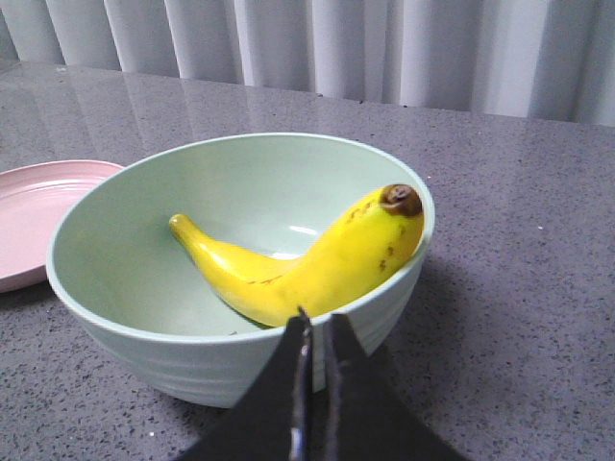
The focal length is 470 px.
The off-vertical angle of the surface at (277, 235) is 42 degrees.
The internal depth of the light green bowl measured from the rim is 84 millimetres.
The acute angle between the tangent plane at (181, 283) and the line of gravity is 54 degrees.
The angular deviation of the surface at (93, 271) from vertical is 17 degrees.
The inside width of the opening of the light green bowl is 189 millimetres.
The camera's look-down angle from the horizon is 34 degrees.
